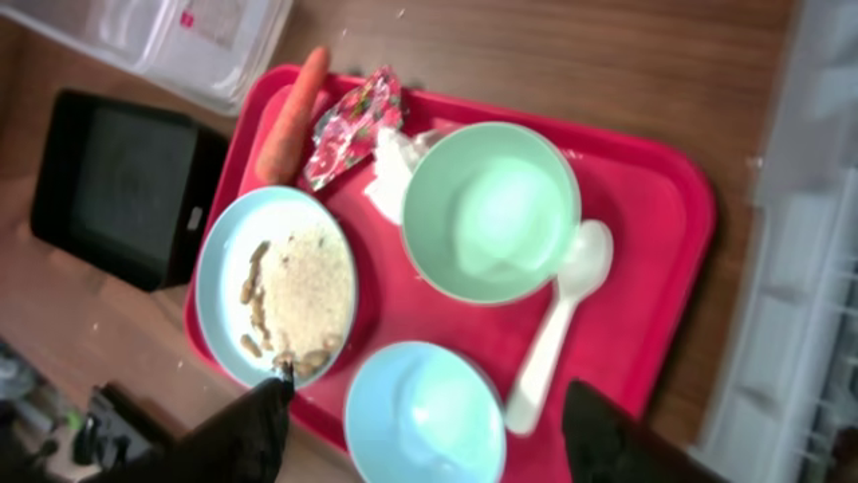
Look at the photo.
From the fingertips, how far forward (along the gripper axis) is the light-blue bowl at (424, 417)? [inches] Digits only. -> 7.0
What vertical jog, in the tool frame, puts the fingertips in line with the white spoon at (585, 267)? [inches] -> down 2.5
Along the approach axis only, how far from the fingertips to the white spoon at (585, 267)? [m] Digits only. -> 0.182
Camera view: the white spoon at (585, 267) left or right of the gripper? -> right
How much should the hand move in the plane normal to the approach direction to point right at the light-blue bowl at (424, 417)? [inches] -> left 0.1 and down 7.7
